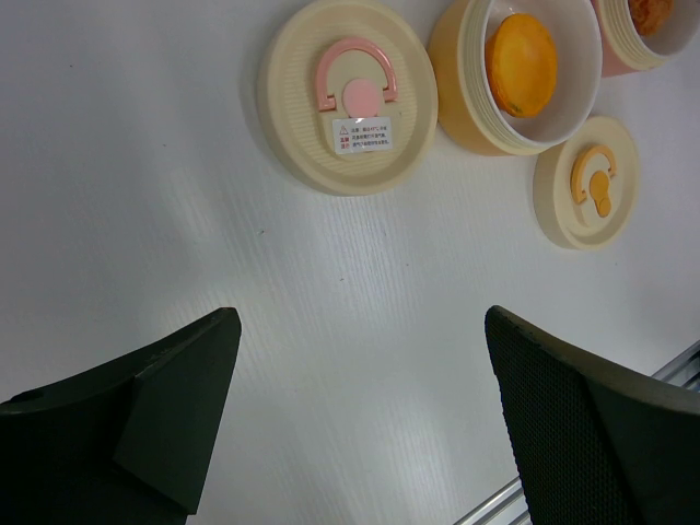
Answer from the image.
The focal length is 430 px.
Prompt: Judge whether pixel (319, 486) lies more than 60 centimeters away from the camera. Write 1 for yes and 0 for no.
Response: 0

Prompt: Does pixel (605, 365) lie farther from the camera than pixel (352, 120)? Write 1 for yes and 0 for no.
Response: 0

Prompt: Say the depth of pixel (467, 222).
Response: 32.7 centimeters

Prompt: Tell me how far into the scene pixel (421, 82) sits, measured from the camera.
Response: 27.4 centimeters

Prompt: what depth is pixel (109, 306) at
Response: 22.4 centimeters

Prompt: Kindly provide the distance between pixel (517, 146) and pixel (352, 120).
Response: 11.1 centimeters

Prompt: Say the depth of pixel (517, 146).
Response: 27.7 centimeters

